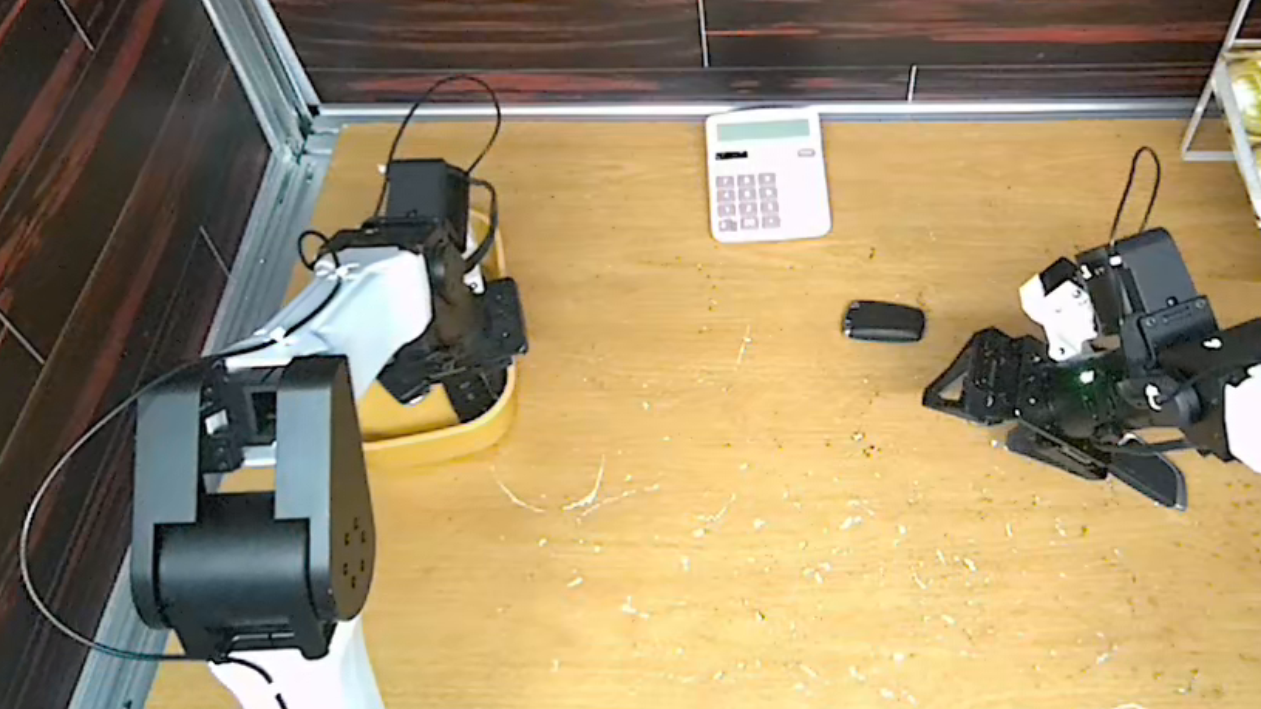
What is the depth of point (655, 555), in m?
0.926
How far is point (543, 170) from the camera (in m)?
1.200
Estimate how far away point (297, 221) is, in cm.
115.9
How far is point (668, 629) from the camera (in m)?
0.889
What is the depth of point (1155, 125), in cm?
121.5
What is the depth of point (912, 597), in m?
0.900
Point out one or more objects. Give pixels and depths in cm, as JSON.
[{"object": "white calculator", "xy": [765, 167], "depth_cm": 116.1}]
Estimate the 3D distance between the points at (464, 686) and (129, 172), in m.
0.530
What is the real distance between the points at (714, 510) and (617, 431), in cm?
11.7
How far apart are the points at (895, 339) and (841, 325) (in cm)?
5.2
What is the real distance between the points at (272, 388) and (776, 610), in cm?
47.5
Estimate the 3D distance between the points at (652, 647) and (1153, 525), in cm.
42.2
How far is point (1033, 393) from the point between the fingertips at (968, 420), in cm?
10.6
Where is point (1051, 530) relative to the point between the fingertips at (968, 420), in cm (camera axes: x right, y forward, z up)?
7.6, 4.2, -9.7
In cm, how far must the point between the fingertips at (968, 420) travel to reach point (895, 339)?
17.5
